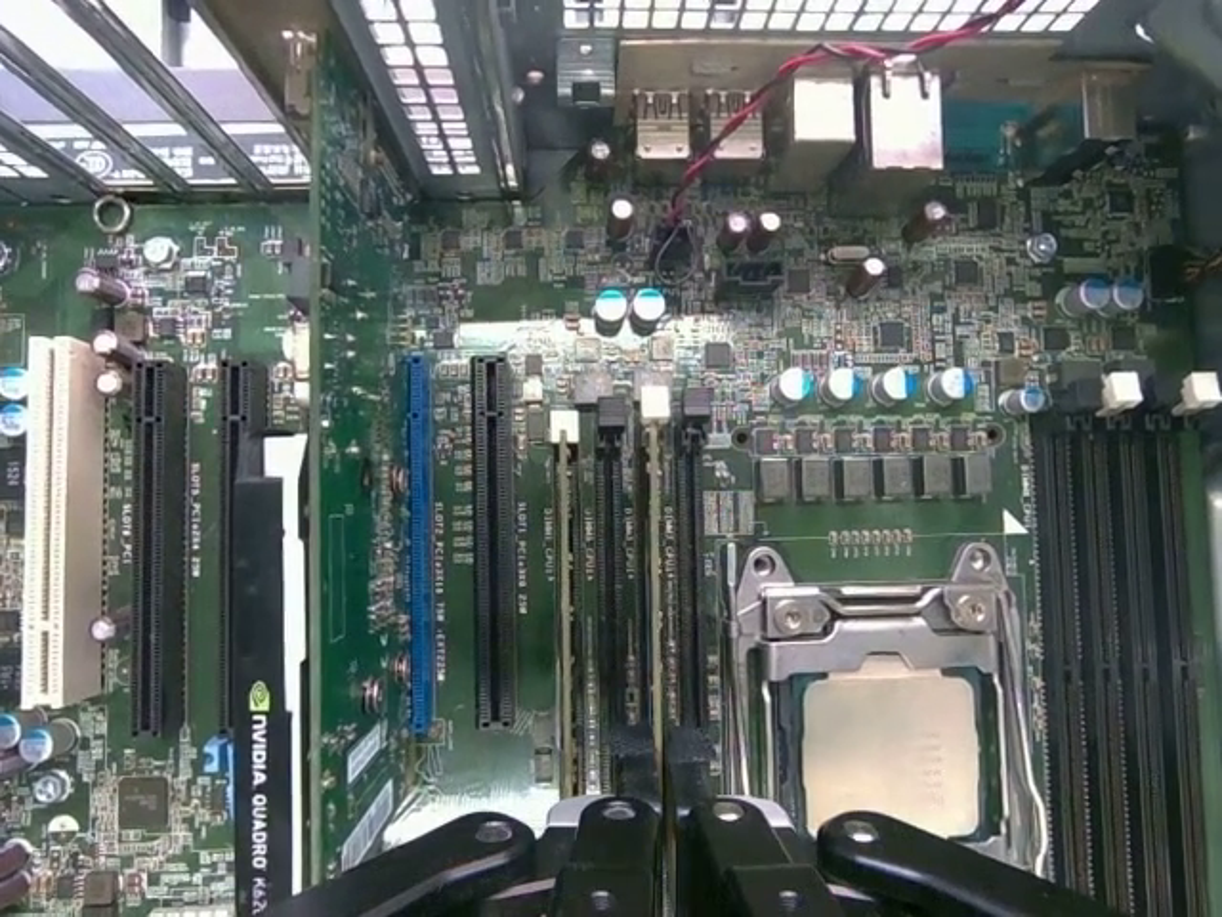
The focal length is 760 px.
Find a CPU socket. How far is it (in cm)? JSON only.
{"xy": [890, 734], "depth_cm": 18.3}
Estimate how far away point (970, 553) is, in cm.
19.3
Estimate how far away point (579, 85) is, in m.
0.171
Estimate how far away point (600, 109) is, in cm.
18.0
